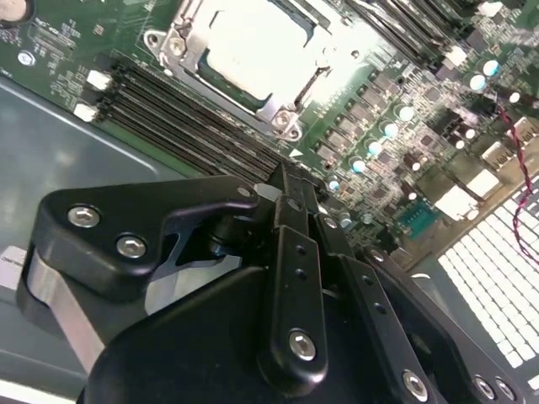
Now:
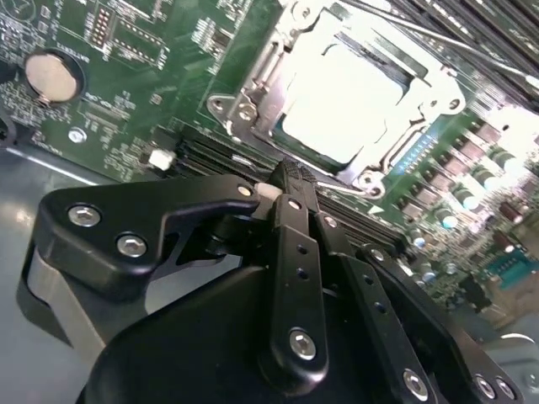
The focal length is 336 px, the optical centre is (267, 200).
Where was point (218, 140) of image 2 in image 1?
[153, 73]
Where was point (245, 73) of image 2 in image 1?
[175, 10]
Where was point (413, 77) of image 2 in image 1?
[315, 24]
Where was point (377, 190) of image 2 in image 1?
[295, 133]
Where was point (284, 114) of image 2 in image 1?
[208, 49]
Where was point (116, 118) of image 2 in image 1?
[63, 45]
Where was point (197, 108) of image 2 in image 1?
[135, 41]
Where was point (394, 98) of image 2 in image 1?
[300, 41]
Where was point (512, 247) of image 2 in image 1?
[417, 198]
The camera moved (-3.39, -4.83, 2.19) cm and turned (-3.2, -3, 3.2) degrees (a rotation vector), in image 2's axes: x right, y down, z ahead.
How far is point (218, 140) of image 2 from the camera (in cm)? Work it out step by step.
Match in image 1: (153, 73)
Lens distortion: small
Without the rotation = (153, 73) rotated by (3.2, 3, -3.2) degrees = (163, 60)
Parallax in y = 60 - 140 = -80 px
Pixels from centre = 60 - 200 = -140 px
Depth = (focal length × move down - pixels from centre × move ahead) / parallax = (336 × (-4.83) - (-140) × 2.19) / (-80) = (-1622.88 - (-306.6)) / (-80) = -1316.28 / (-80) = 16.5 cm
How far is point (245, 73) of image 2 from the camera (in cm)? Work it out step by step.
Match in image 1: (175, 10)
Lens distortion: small
Without the rotation = (175, 10) rotated by (3.2, 3, -3.2) degrees = (180, -8)
Parallax in y = -8 - 73 = -81 px
Pixels from centre = -8 - 200 = -208 px
Depth = (focal length × move down - pixels from centre × move ahead) / parallax = (336 × (-4.83) - (-208) × 2.19) / (-81) = (-1622.88 - (-455.52)) / (-81) = -1167.36 / (-81) = 14.4 cm
